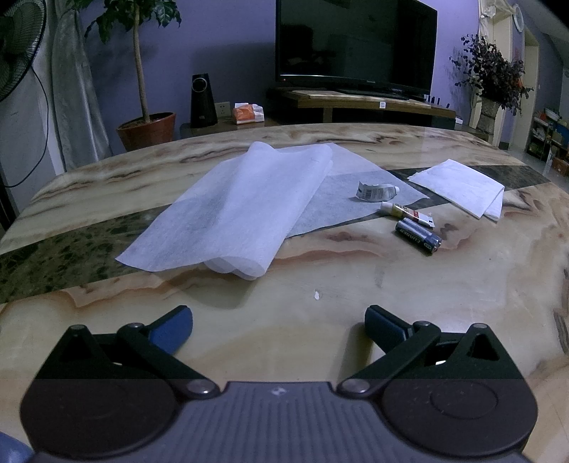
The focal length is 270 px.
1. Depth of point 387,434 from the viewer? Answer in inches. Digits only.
1.5
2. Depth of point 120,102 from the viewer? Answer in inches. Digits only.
39.9
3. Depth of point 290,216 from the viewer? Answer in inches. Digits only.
7.8
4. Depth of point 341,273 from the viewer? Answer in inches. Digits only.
7.4
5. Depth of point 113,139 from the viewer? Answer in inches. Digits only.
43.3
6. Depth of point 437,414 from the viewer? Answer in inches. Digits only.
1.6
